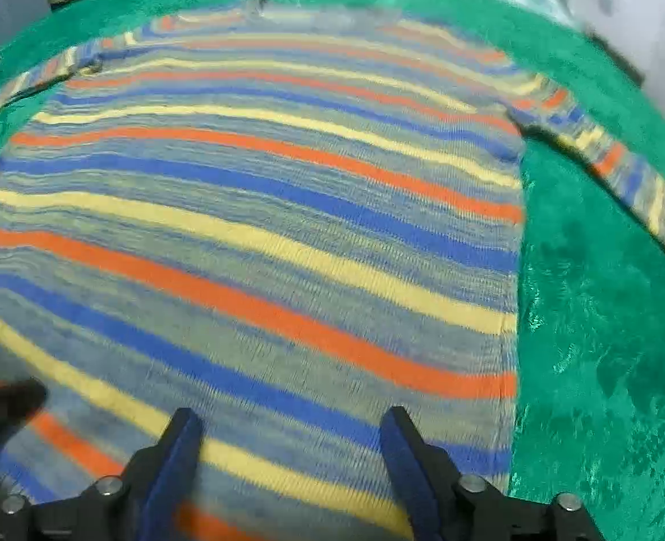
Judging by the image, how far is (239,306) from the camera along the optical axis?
123 millimetres

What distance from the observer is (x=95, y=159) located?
0.545 feet

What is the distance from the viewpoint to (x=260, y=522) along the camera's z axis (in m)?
0.085

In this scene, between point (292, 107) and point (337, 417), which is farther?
point (292, 107)

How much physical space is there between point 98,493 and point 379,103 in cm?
22.8

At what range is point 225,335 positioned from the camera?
11.6cm

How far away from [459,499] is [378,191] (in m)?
0.126

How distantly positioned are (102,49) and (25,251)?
0.290 meters

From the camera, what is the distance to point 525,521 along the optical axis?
0.061 m

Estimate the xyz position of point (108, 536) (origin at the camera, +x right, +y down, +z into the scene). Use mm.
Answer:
(-44, 52, 45)

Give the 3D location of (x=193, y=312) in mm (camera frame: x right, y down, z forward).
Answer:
(-50, 14, 120)

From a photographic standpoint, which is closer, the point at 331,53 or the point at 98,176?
the point at 98,176

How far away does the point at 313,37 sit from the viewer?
0.262 metres

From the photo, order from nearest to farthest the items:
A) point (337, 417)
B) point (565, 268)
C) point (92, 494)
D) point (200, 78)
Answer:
1. point (92, 494)
2. point (337, 417)
3. point (565, 268)
4. point (200, 78)

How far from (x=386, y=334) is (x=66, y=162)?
8.17 inches

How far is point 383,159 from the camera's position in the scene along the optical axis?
6.73 inches

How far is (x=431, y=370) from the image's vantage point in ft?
0.384

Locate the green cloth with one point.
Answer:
(627,388)
